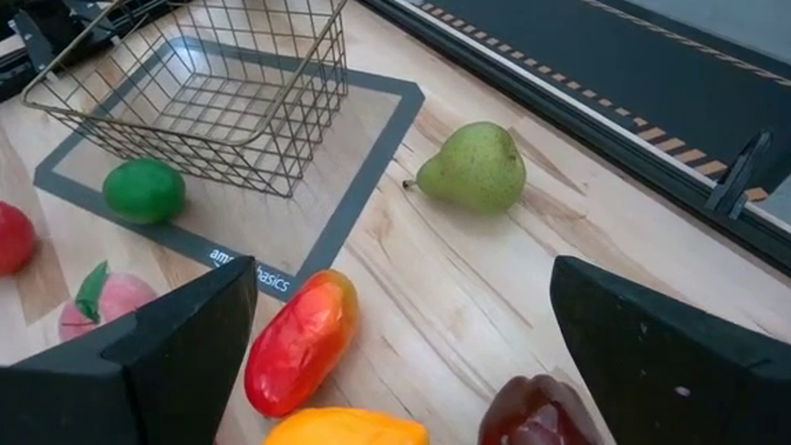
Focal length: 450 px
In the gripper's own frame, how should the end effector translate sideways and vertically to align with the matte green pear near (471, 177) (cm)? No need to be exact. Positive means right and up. (+8, -6)
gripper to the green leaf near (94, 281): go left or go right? left
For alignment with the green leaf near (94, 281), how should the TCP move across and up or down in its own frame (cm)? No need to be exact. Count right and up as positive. (-22, -13)
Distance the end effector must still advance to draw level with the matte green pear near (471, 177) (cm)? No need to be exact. 26
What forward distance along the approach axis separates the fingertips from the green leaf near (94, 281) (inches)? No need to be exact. 8
